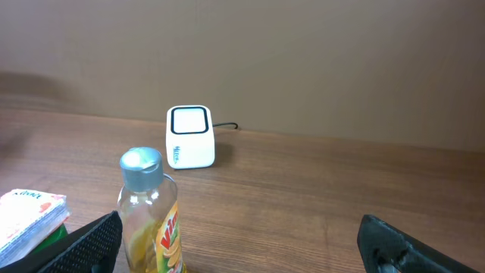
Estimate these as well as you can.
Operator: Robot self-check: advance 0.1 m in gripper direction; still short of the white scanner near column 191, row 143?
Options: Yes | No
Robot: Yes
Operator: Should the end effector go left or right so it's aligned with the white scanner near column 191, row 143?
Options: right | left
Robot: left
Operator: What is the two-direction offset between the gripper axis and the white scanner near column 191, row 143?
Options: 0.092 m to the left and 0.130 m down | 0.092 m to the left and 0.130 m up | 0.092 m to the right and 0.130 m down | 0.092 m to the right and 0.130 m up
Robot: 0.092 m to the left and 0.130 m down
